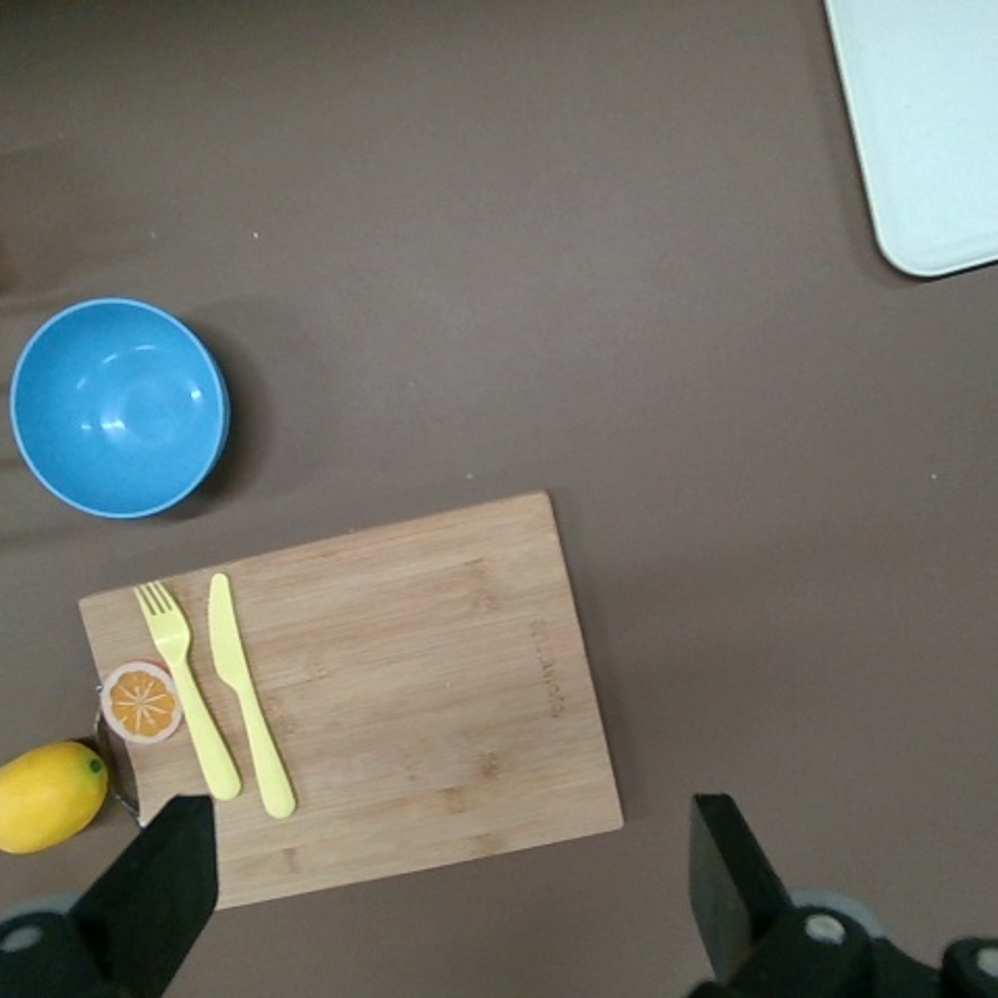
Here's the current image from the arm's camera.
The side-to-side move that centers the gripper on the cutting board seen at 423,676 is 46 mm left.
The along-axis distance from the fingertips to the cutting board seen at 423,676 works out to 373 mm.
